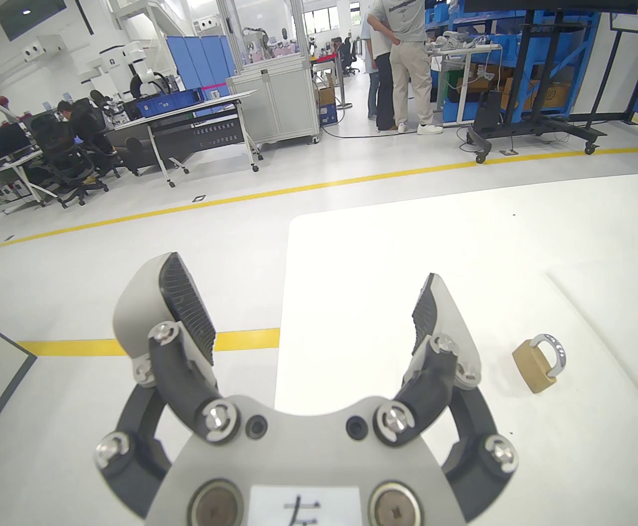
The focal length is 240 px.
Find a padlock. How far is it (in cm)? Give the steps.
Position in the image: (534, 372)
Endpoints: (528, 340), (555, 382)
Apparent span = √((555 − 528)² + (382 − 340)²) = 50 px
Physical span ≈ 4.3 cm
Depth = focal length × physical span ÷ apparent span = 240 × 4.3 ÷ 50 = 20.6 cm
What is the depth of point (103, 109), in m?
2.97
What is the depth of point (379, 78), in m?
2.93
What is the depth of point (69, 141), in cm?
283.7
